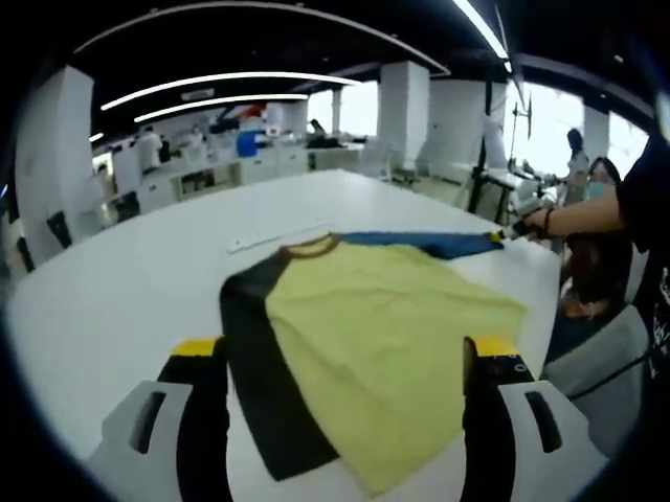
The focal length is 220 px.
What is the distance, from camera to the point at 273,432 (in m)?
0.160

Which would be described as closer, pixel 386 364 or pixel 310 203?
pixel 386 364

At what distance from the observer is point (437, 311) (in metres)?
0.315

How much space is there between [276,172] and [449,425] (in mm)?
2500

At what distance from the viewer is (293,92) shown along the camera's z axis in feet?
16.914

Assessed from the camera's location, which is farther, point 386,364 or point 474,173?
point 474,173

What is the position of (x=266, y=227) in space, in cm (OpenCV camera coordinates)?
(-21.1, -6.0, 58.6)

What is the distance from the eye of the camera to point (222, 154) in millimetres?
1920

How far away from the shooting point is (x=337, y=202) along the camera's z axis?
74.8cm

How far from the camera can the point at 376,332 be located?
0.933ft

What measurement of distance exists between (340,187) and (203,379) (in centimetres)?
90.3

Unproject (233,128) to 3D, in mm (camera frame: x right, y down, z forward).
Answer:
(-2961, -3282, 4885)

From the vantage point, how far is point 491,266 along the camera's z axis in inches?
16.74

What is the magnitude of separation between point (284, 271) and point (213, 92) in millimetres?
5851

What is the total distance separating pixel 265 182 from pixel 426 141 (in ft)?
12.955

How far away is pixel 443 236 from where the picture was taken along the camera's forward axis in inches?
21.04

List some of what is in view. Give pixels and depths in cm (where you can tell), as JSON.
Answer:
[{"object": "white table", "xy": [115, 283]}, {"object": "black sleeve", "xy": [252, 355], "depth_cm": 24.4}, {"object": "blue sleeve", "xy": [429, 245], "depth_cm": 46.3}, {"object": "thin pale strip", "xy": [280, 234], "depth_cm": 54.7}]

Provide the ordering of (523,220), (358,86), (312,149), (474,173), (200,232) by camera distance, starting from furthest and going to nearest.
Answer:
(358,86)
(312,149)
(474,173)
(200,232)
(523,220)
